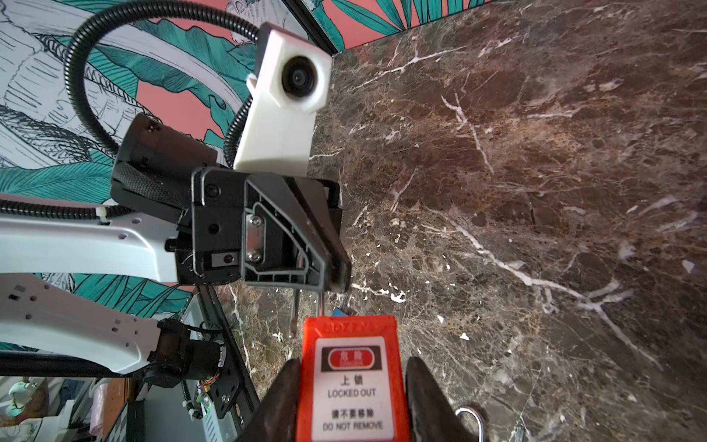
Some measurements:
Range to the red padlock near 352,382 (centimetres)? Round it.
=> 9 cm
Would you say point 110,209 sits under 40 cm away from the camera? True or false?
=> true
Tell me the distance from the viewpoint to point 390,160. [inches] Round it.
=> 16 in
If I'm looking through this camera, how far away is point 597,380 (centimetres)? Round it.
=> 18 cm
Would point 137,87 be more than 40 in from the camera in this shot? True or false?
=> false
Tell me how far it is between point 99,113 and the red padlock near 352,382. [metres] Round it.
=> 0.73 m
